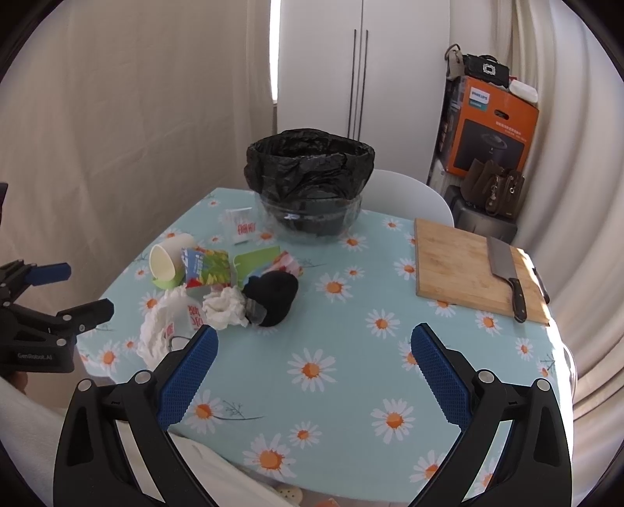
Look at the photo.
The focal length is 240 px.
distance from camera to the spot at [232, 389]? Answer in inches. 10.6 inches
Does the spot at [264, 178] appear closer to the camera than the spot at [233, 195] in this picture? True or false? true
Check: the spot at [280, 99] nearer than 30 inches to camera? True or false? false
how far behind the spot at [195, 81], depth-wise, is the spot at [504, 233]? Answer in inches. 8.8 inches
